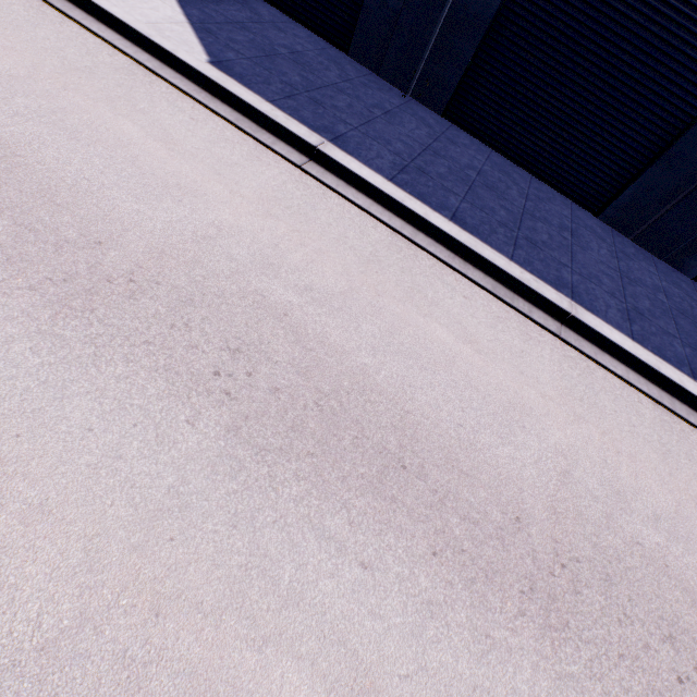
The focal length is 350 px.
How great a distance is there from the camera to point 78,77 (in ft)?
16.1

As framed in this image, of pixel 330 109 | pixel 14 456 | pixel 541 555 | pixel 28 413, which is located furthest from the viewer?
pixel 330 109

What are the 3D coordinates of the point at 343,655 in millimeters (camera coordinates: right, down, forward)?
(-33, 2081, 2365)

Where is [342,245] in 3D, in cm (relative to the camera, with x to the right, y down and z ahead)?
(-8, -146, 495)

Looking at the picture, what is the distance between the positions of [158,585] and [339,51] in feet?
38.5

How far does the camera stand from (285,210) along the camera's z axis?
4926 mm

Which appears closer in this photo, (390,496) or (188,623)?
(188,623)

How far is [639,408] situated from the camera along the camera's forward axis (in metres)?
5.36

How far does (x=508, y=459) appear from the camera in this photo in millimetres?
3852

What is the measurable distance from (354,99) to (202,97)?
3452 mm

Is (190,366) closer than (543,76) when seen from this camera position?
Yes

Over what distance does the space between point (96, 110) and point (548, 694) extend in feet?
25.8

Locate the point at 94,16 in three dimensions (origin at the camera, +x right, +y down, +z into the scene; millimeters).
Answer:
(-4310, -5620, 5906)

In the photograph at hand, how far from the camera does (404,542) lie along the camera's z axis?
2.93 meters

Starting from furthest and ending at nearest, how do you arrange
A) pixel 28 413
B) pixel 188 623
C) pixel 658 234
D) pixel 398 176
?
pixel 658 234
pixel 398 176
pixel 28 413
pixel 188 623

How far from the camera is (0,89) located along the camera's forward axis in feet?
13.8

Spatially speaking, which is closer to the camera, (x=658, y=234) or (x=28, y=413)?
(x=28, y=413)

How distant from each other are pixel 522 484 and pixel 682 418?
3.99m

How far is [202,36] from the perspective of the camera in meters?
6.58

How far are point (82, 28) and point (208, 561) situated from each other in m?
8.18

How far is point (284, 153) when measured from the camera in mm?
5664

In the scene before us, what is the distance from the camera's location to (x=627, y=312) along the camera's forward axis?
6.56 meters

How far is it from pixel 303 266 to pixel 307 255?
23 cm
